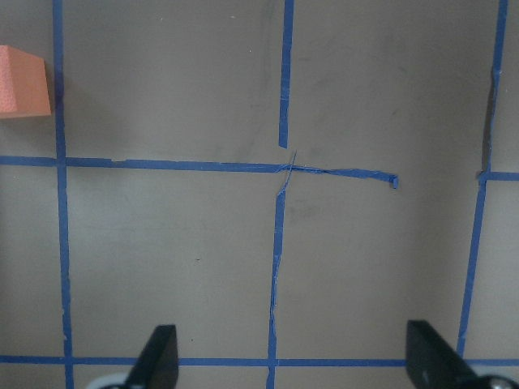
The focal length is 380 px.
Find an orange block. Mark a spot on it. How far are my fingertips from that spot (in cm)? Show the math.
Where the fingertips would meet: at (289, 331), depth: about 16.0 cm
Orange block: at (24, 93), depth: about 35.8 cm
Forward = object depth - fingertip depth = 35.8 - 16.0 = 19.8 cm
Right of the fingertips: about -23.8 cm
Down from the fingertips: about -15.6 cm
Total distance = sqrt(forward^2 + right^2 + down^2) = sqrt(19.8^2 + (-23.8)^2 + (-15.6)^2) = 34.7 cm
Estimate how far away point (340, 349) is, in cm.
46.5
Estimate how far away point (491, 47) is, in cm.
41.5
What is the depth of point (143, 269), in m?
0.437
